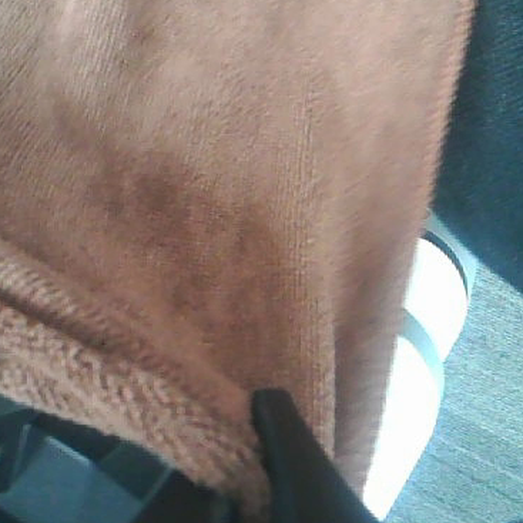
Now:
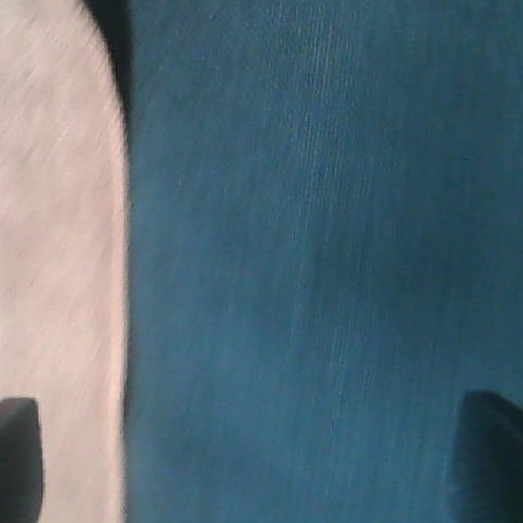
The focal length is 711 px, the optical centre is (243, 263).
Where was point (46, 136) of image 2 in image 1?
out of view
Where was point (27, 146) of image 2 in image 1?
out of view
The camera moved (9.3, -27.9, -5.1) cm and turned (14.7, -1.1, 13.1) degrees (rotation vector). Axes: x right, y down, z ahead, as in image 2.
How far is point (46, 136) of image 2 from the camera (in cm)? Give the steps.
In image 1: out of view, so can't triangulate
Depth ≈ 21.7 cm
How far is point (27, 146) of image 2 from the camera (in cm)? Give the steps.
In image 1: out of view, so can't triangulate
Depth ≈ 21.9 cm
